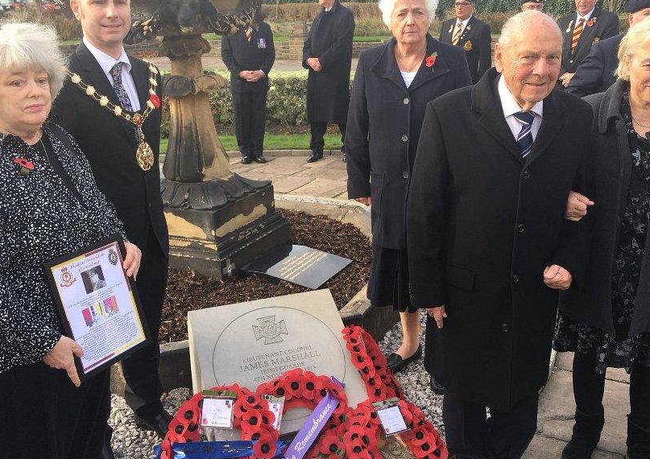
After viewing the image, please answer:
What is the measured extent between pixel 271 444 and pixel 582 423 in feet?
4.41

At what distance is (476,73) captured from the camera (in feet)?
25.4

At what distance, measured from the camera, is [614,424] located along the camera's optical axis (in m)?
2.90

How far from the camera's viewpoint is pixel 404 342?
3.36 metres

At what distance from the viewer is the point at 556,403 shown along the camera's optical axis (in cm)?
309

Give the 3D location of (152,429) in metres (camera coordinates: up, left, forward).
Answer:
(-0.95, 0.81, 2.87)

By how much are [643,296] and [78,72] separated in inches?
91.3

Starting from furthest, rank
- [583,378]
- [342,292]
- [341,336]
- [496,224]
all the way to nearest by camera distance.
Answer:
[342,292] → [341,336] → [583,378] → [496,224]

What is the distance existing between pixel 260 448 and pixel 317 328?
0.74 m

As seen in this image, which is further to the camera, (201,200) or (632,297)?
(201,200)

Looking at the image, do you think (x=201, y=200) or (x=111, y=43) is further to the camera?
(x=201, y=200)

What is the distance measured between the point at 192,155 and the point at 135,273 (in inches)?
73.4

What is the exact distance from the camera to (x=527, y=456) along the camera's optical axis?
8.92ft

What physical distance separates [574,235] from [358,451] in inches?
47.4

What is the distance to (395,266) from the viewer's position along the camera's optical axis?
3087 millimetres

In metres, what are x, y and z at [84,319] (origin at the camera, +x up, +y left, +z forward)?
(-0.28, 0.74, 1.89)

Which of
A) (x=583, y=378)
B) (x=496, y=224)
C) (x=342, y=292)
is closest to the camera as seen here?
(x=496, y=224)

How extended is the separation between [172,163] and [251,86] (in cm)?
383

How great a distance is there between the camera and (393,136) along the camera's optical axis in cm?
287

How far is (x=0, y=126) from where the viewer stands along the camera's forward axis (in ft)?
5.88

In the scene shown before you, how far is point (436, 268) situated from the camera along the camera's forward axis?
2.26 meters

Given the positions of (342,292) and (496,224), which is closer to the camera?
(496,224)

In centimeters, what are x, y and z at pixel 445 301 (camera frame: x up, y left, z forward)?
(-28, -46, 231)
